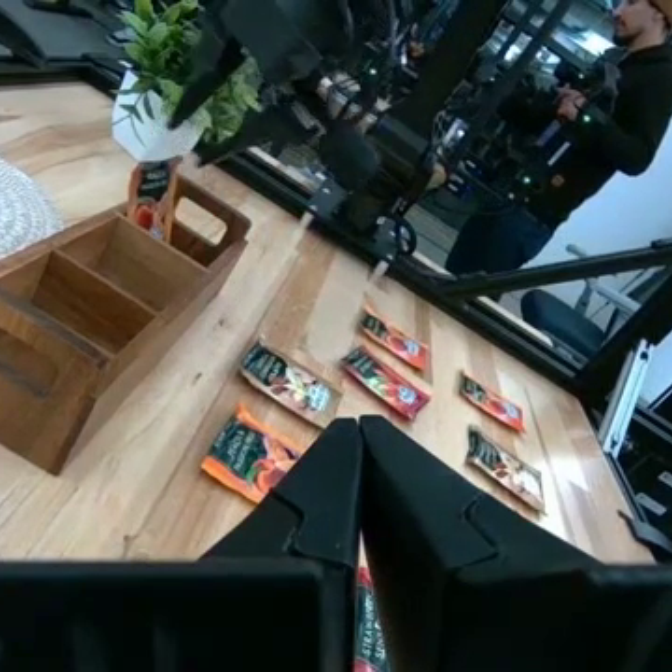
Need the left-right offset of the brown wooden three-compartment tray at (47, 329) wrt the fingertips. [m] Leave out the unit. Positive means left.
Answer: 0.113
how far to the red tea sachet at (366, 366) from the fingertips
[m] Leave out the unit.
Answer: 0.405
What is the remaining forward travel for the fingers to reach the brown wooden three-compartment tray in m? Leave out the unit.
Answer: 0.129
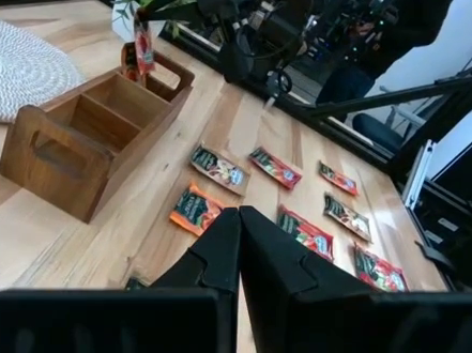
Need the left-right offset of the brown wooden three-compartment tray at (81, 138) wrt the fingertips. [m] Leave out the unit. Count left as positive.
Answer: 0.097
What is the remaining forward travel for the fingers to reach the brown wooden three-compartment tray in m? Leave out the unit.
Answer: 0.131
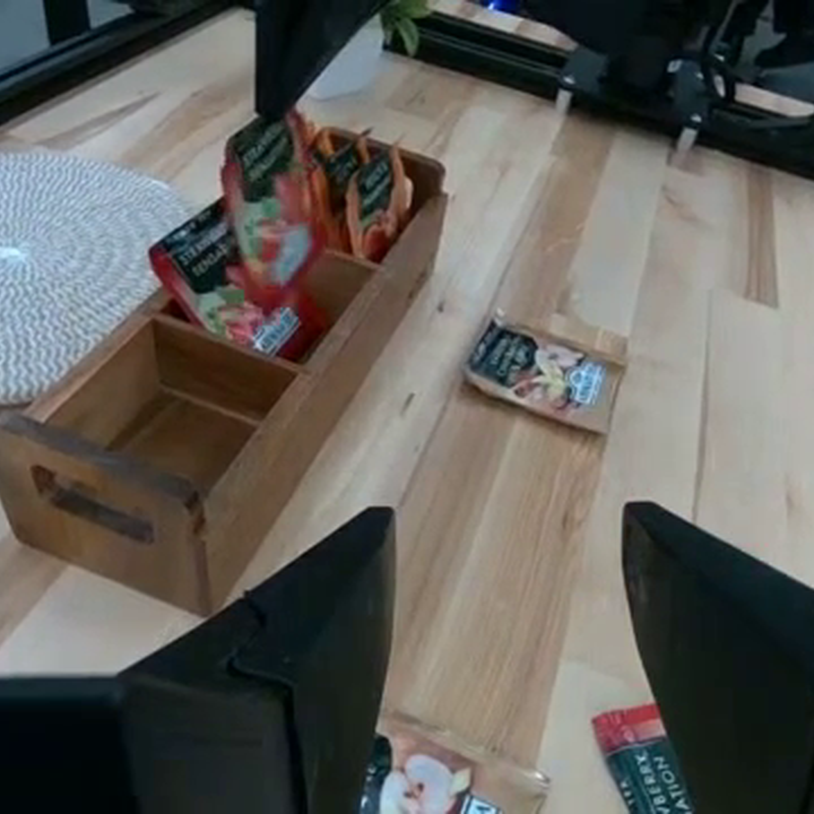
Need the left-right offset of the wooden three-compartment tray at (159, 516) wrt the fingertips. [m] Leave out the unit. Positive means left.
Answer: 0.099
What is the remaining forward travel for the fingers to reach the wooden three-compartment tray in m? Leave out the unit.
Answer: 0.103
